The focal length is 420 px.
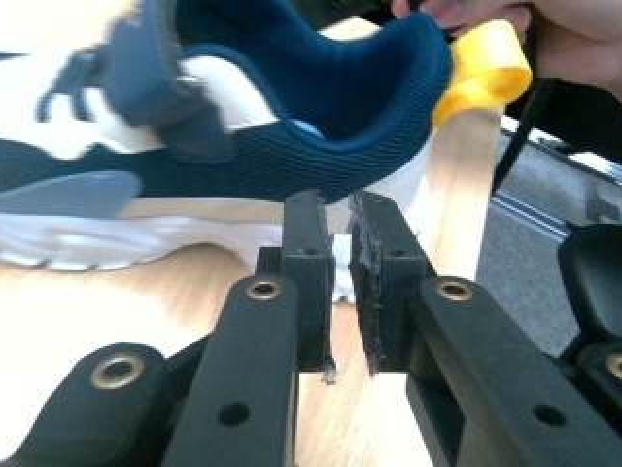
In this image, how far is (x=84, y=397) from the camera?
5.5 cm

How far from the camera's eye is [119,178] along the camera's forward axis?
141mm

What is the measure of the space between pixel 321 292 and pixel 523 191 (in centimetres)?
137.6

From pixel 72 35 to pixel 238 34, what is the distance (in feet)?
0.471

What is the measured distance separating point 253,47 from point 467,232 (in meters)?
0.148

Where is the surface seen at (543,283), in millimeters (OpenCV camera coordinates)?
(602, 128, 1090)

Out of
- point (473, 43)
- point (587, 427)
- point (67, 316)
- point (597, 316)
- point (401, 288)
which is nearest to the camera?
point (587, 427)

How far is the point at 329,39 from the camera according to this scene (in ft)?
0.561

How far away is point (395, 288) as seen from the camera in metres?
0.084

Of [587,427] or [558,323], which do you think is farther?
[558,323]

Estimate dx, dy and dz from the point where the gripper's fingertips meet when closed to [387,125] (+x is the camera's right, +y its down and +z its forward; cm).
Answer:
(1.6, -3.7, 2.7)

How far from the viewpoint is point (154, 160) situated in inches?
5.43

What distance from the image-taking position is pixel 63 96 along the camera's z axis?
14.0 centimetres

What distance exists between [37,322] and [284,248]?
123 millimetres

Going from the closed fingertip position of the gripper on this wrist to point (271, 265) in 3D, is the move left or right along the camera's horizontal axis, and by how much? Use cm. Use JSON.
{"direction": "left", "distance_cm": 1.8}

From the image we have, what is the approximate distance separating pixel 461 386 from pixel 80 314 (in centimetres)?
15.0

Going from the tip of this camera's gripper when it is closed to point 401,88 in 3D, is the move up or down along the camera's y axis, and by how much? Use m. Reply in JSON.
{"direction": "up", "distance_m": 0.051}

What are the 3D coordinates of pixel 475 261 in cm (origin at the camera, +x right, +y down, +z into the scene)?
(8.7, 1.5, 22.4)

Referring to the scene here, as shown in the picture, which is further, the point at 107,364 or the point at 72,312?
the point at 72,312

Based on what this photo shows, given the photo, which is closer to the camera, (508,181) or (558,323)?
(558,323)

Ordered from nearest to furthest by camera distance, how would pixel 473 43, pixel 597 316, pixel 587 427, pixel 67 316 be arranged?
pixel 587 427, pixel 473 43, pixel 67 316, pixel 597 316

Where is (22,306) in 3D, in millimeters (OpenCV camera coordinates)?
(-109, 28, 157)

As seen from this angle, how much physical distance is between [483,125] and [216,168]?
231 millimetres

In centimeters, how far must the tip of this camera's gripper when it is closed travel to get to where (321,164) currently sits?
3.6

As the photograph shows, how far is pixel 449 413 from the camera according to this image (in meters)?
0.072

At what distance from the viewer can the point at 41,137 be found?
13.8cm

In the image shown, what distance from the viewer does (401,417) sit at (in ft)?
0.551
